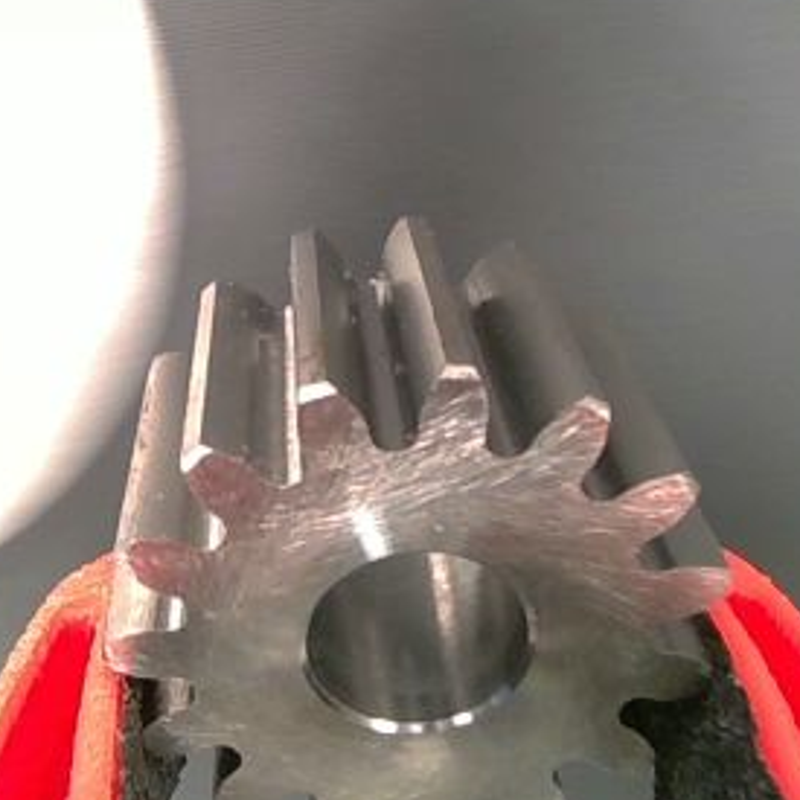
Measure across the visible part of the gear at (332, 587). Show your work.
Real span ≈ 3.7 cm
Endpoints: (167, 693), (635, 394)
Span in the image = √((635 - 167)² + (693 - 394)²) = 555 px
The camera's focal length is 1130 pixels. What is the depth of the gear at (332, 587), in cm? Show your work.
Depth = focal length · real span / span in the image = 1130 · 3.7 / 555 = 7.5 cm
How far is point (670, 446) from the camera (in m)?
0.07
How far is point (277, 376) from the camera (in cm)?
7.8
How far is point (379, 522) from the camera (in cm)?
6.9
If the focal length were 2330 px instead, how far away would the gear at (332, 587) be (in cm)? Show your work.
Depth = focal length · real span / span in the image = 2330 · 3.7 / 555 = 15.5 cm
